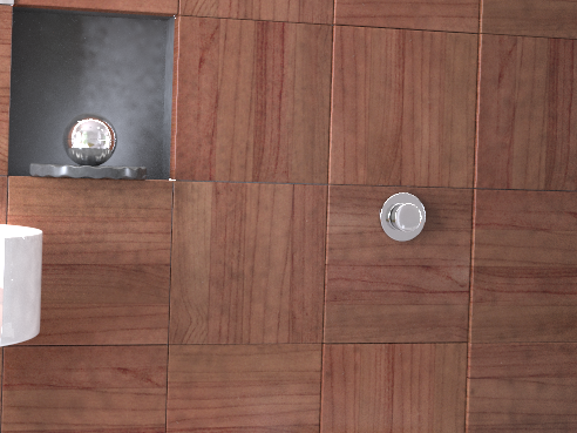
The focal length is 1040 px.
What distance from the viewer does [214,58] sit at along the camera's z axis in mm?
2005

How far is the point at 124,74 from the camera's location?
2066mm

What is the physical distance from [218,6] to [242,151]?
0.29 meters

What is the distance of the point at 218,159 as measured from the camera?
202 centimetres

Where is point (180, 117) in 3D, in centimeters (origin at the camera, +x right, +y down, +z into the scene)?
(-21, -19, 199)

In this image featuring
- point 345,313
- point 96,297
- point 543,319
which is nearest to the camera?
point 96,297

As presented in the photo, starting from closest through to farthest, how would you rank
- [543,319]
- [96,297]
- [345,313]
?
[96,297], [345,313], [543,319]

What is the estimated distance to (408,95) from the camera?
214cm

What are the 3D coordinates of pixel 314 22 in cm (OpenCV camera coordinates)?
(5, -38, 207)

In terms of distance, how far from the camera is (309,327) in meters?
2.10

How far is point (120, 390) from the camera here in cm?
198

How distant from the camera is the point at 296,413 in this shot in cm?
210

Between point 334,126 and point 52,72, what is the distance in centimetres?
57

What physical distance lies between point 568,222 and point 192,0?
92 cm

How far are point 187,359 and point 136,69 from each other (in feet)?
1.92

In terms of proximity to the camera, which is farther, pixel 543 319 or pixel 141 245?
pixel 543 319

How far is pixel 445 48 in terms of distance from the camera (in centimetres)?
216

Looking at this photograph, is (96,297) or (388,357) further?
(388,357)

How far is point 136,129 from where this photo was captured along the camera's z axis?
2.08 meters

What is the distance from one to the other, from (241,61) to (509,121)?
59 centimetres

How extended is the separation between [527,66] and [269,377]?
83 cm

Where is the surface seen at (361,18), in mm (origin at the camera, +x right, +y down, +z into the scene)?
(145, -396, 2095)
